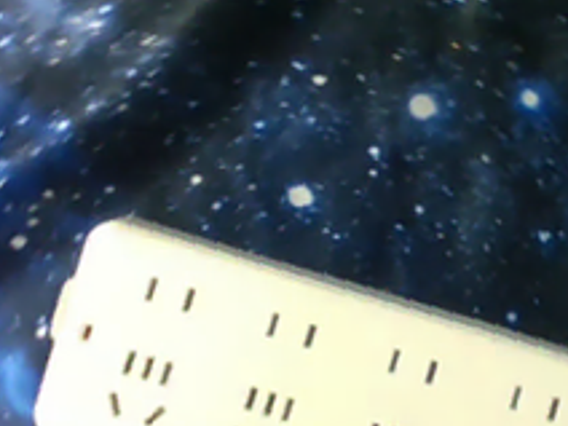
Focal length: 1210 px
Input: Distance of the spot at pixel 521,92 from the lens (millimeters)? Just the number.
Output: 403
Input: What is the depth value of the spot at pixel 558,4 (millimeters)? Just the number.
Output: 400
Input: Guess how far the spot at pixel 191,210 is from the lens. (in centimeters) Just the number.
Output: 42.4
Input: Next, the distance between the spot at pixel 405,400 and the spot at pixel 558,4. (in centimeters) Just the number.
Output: 14.2
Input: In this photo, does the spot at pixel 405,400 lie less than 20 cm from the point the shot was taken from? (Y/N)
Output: N.
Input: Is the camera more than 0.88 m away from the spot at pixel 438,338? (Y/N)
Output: N.
